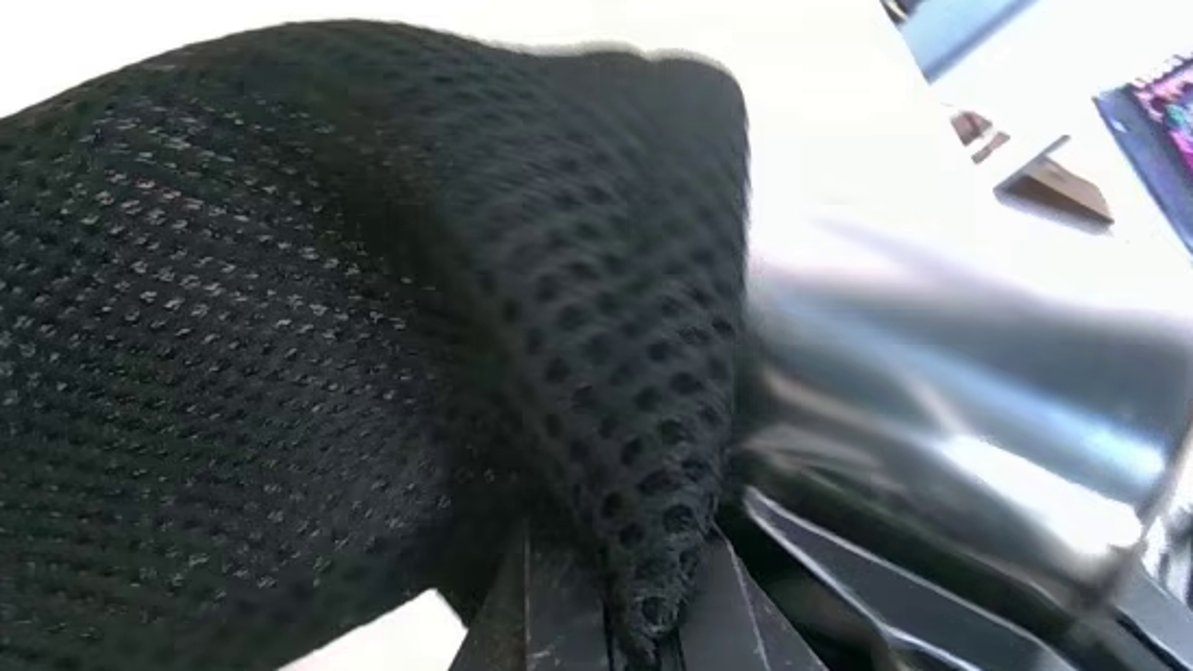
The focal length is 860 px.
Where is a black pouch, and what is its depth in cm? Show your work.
Location: (218, 386)
Endpoints: (160, 54), (326, 643)
Apparent span = sqrt((326 - 160)^2 + (643 - 54)^2) = 612 px
Actual span ≈ 6.9 cm
Distance = focal length * actual span / apparent span = 860 * 6.9 / 612 = 9.7 cm
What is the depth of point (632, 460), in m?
0.072
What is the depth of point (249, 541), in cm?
8.8
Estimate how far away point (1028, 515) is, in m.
0.080
